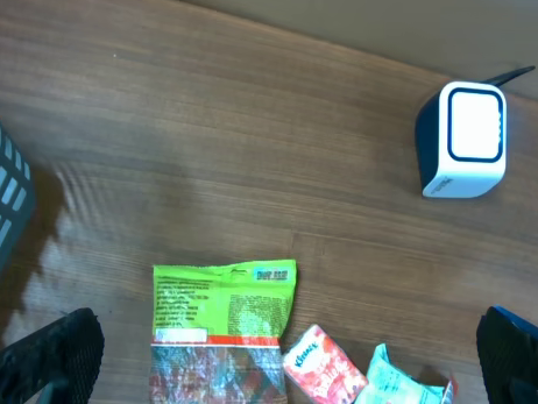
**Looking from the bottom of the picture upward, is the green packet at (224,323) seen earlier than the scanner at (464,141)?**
Yes.

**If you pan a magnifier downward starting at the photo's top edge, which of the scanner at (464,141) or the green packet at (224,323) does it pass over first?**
The scanner.

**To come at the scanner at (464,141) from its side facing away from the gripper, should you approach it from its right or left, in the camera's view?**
Right.

